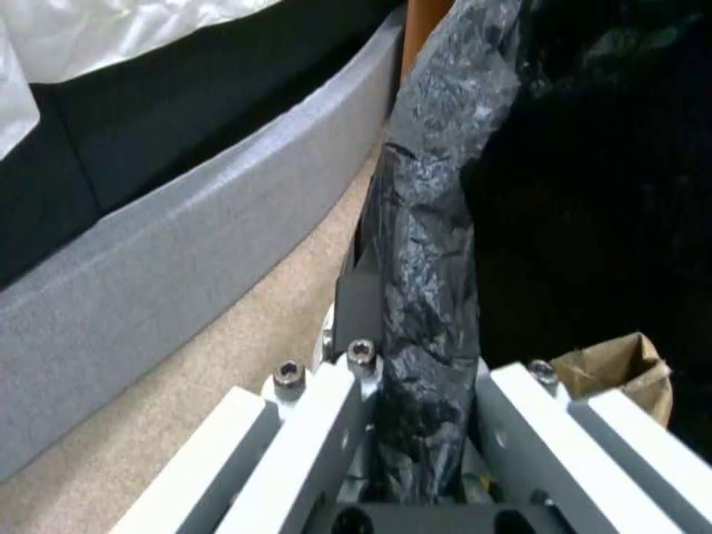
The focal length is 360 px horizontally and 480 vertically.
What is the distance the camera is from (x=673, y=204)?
0.18 meters

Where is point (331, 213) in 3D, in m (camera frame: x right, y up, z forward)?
(-0.052, 0.081, 0.759)

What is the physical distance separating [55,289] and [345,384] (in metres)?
0.44

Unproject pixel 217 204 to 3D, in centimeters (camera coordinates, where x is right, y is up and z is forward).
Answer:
(-19.7, 6.5, 51.5)

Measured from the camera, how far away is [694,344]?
0.625ft

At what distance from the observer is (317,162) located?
0.67m

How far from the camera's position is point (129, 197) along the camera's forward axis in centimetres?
44.8

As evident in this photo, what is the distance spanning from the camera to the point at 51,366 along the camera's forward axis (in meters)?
0.41

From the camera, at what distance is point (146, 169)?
45.3 cm

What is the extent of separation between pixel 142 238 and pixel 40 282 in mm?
104

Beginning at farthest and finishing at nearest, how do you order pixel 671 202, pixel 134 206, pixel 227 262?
1. pixel 227 262
2. pixel 134 206
3. pixel 671 202

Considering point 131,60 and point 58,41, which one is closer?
point 58,41

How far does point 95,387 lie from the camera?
1.535ft

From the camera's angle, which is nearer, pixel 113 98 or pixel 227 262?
pixel 113 98

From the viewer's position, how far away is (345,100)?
697 mm

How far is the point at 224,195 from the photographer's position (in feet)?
1.70

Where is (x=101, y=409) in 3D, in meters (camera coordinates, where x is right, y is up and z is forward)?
(-0.347, -0.148, 0.489)

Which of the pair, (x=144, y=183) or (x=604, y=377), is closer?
(x=604, y=377)

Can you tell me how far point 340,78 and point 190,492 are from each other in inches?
27.94

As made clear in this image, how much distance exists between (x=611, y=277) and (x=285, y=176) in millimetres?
484

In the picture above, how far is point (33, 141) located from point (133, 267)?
0.468 feet

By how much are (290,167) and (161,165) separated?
201 mm

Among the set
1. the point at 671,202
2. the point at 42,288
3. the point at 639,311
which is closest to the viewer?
the point at 671,202
